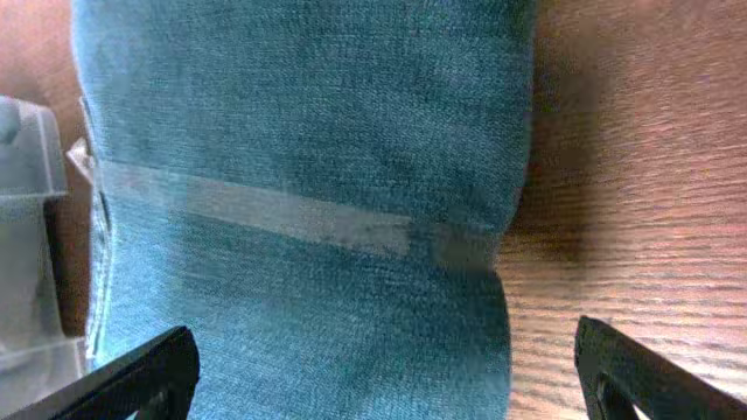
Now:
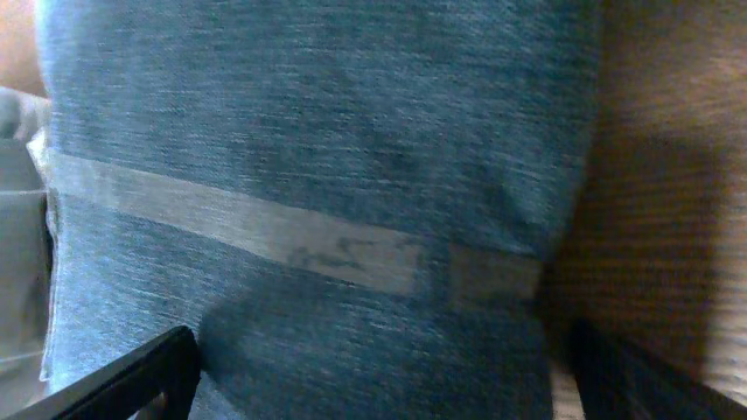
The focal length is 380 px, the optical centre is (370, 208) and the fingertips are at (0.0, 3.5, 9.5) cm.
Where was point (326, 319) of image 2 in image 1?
[352, 280]
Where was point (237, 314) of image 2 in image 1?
[276, 283]
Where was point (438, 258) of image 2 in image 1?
[431, 233]
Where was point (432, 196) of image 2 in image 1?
[425, 191]
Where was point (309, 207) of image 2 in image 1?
[337, 200]
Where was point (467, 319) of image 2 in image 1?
[451, 273]
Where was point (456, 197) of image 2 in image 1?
[443, 191]
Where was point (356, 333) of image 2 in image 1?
[375, 288]
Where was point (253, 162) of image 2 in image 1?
[293, 169]
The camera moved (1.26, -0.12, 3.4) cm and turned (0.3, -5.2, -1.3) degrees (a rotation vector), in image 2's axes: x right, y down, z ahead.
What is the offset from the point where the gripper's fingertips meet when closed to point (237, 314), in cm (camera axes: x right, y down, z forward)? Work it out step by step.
In image 1: (276, 283)
Lens distortion: small
Corrected for the turn = (276, 283) rotated by (-0.3, 5.2, 1.3) degrees = (310, 282)
Parallax in x = 310 - 237 = 73 px
Pixels from centre = 310 - 370 = -60 px
Depth = (focal length * move right - pixels from centre * move ahead) / parallax = (380 * 1.26 - (-60) * 3.4) / 73 = (478.8 - (-204)) / 73 = 682.8 / 73 = 9.4 cm
Right of the camera = (x - centre x) * depth / focal length = (237 - 370) * 9.4 / 380 = -3.3 cm
Down from the camera = (y - centre y) * depth / focal length = (314 - 208) * 9.4 / 380 = 2.6 cm
From the fingertips = (right, down, depth) - fingertips = (-3.3, 2.6, 9.4) - (0.0, 3.5, 9.5) = (-3.3, -0.9, -0.1) cm
If I closed now, would that point be between the fingertips? maybe
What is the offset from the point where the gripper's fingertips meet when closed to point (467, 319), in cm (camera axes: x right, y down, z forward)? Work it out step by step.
In image 1: (451, 273)
Lens distortion: small
Corrected for the turn = (451, 273) rotated by (-0.3, 5.2, 1.3) degrees = (486, 279)
Parallax in y = 279 - 319 = -40 px
Pixels from centre = 279 - 208 = 71 px
Depth = (focal length * move down - pixels from centre * move ahead) / parallax = (380 * (-0.12) - 71 * 3.4) / (-40) = (-45.6 - 241.4) / (-40) = -287 / (-40) = 7.2 cm
Right of the camera = (x - centre x) * depth / focal length = (467 - 370) * 7.2 / 380 = 1.8 cm
Down from the camera = (y - centre y) * depth / focal length = (319 - 208) * 7.2 / 380 = 2.1 cm
From the fingertips = (right, down, depth) - fingertips = (1.8, 2.1, 7.2) - (0.0, 3.5, 9.5) = (1.8, -1.4, -2.3) cm
If I closed now, would that point be between the fingertips? no
